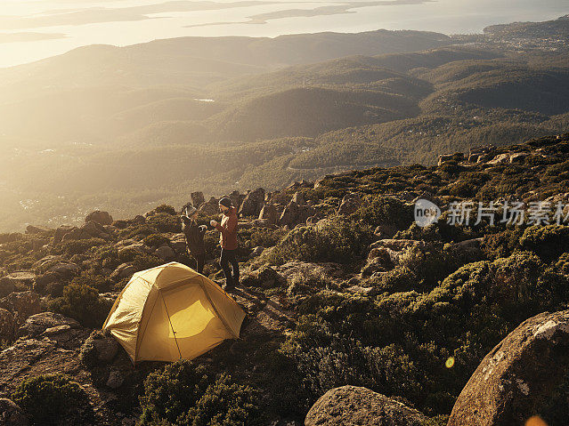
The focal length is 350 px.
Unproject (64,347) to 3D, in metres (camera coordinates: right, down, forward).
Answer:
(-7.34, 4.49, 11.04)

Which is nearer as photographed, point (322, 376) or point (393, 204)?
point (322, 376)

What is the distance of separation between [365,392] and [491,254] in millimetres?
8681

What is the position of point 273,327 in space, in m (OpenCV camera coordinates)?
(-0.38, 3.75, 11.38)

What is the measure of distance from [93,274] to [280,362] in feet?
42.2

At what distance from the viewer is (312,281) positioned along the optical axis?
12976mm

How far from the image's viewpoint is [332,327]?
33.7ft

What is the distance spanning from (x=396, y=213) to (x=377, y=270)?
20.2 ft

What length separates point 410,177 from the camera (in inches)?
1769

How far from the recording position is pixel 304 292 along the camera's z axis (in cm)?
1257

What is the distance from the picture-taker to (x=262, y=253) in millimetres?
19678

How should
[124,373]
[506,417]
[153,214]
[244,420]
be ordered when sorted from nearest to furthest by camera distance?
[506,417] < [244,420] < [124,373] < [153,214]

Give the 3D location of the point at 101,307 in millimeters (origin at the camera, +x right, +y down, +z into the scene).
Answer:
(-7110, 3680, 13009)

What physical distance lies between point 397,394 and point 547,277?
5.63 metres

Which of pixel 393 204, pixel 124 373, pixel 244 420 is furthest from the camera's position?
pixel 393 204

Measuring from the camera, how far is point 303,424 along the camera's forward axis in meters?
7.44

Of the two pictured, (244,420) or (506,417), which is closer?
(506,417)

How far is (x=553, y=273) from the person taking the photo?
10248 mm

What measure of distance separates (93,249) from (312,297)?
16528 millimetres

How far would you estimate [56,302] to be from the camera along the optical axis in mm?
13317

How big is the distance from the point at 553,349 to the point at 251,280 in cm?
1061

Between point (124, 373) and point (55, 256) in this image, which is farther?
point (55, 256)

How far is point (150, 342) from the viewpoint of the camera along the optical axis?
10365 mm
